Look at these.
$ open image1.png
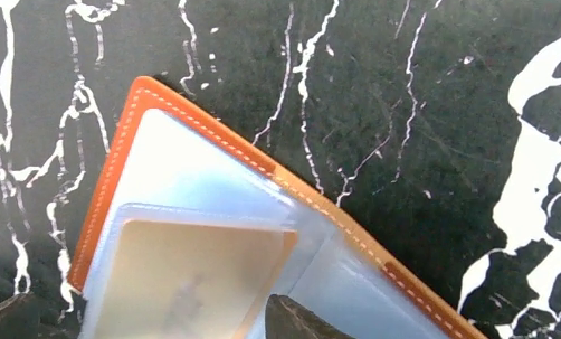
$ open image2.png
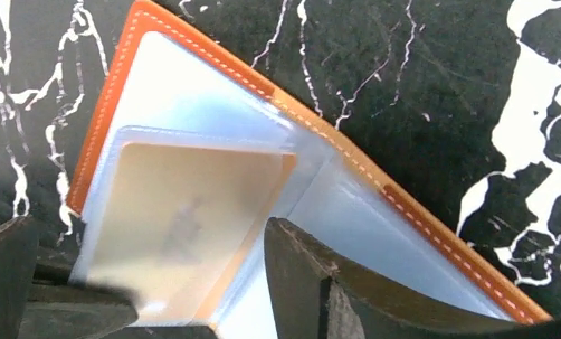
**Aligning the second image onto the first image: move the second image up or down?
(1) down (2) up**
1

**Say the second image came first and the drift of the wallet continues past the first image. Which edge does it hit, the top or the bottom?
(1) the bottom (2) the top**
1

